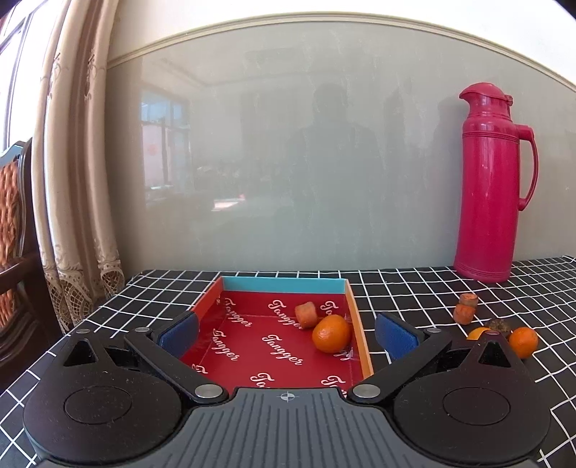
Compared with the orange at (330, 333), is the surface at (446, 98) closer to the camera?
no
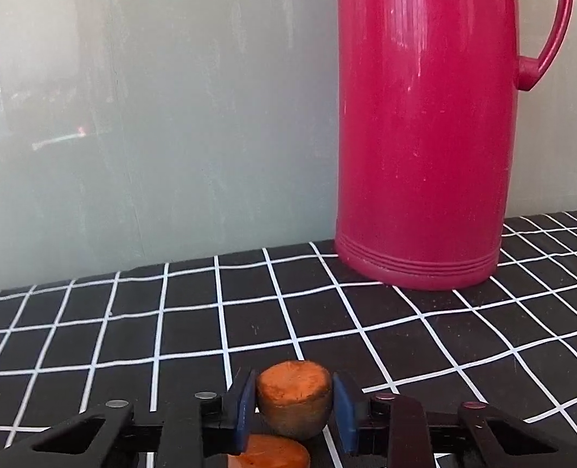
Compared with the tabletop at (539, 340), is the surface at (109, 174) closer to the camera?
no
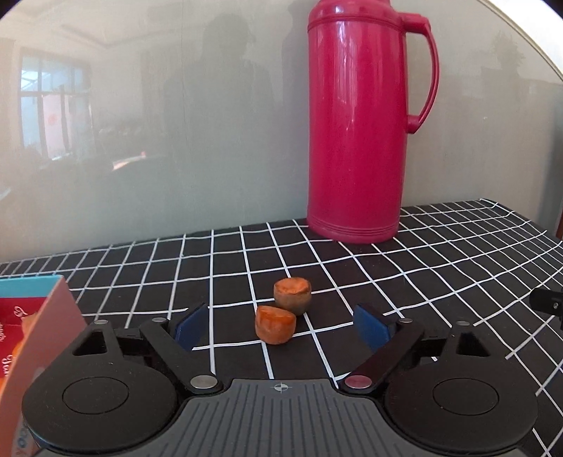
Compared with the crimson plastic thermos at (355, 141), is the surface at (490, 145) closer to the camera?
no
